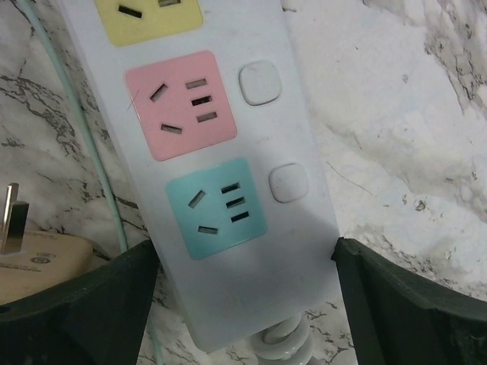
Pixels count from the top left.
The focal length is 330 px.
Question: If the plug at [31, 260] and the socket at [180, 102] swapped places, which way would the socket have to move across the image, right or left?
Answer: left

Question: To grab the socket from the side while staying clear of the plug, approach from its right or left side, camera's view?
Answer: right

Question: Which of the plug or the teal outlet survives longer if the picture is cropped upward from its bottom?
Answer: the teal outlet

